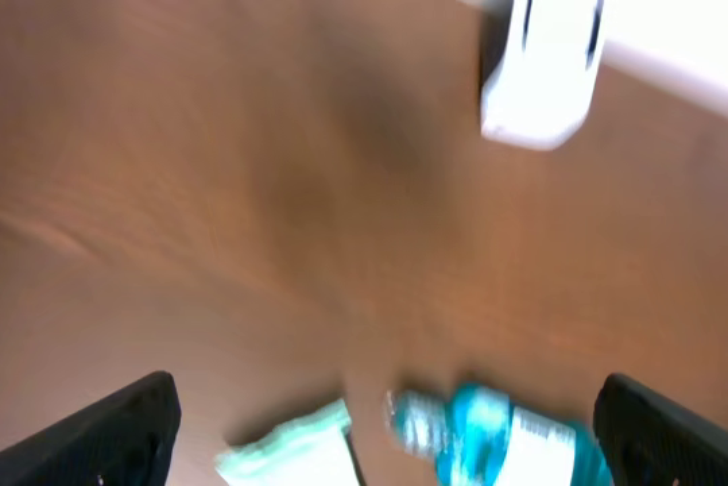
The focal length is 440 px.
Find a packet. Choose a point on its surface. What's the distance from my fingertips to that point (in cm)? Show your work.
Where the fingertips would meet: at (378, 398), depth ≈ 9.5 cm
Packet: at (293, 446), depth ≈ 30.7 cm
Forward = object depth − fingertip depth = 30.7 − 9.5 = 21.2 cm
Right of the fingertips ≈ -6.3 cm
Down from the fingertips ≈ 10.9 cm
Distance = √(forward² + right² + down²) = √(21.2² + (-6.3)² + 10.9²) = 24.7 cm
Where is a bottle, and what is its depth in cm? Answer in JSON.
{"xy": [508, 432], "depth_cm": 33.0}
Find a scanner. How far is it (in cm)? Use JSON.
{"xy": [542, 68], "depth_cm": 37.3}
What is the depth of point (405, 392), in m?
0.343
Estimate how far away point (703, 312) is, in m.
0.450
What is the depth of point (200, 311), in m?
0.313
